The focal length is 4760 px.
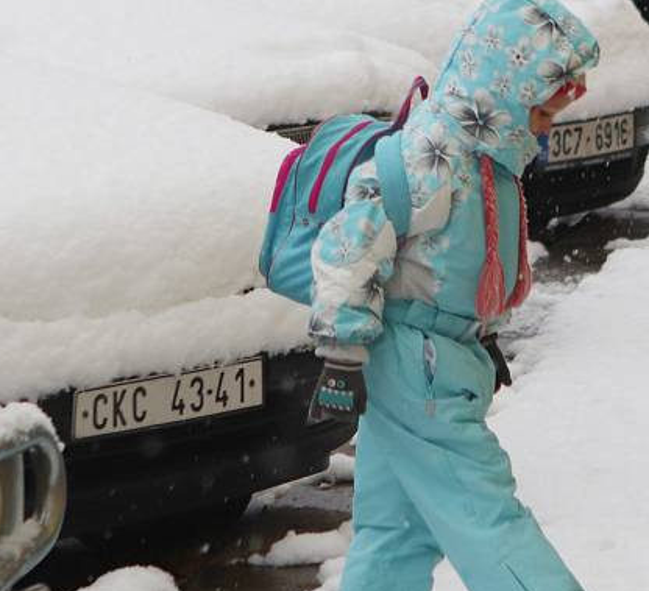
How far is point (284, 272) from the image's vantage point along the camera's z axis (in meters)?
8.33

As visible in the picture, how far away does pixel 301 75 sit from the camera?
1307cm

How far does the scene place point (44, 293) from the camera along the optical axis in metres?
8.87

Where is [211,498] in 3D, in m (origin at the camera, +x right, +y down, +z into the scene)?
(-0.23, 0.41, 9.68)

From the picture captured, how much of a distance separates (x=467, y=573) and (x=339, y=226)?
69 cm

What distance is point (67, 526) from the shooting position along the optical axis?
921cm

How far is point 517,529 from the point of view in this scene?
8263 millimetres

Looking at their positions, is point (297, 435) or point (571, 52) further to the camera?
point (297, 435)

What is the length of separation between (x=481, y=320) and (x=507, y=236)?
187 mm

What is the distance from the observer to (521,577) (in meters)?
8.22

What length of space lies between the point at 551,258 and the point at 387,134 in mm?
8094

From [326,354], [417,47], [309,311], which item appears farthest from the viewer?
[417,47]

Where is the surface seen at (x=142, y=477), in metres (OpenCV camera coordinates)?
(-0.36, 0.36, 9.36)

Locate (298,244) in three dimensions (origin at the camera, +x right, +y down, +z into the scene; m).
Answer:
(-0.04, -0.09, 8.30)

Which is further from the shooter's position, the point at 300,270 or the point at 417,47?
the point at 417,47

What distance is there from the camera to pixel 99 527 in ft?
30.6

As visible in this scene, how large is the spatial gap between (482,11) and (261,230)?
142 centimetres

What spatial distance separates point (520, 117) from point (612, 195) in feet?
27.2

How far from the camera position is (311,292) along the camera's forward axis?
828 centimetres

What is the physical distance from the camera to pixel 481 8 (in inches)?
327

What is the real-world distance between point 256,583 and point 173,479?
0.47m

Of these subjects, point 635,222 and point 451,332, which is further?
point 635,222

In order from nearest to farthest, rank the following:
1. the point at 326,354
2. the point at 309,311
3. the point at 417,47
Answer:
1. the point at 326,354
2. the point at 309,311
3. the point at 417,47
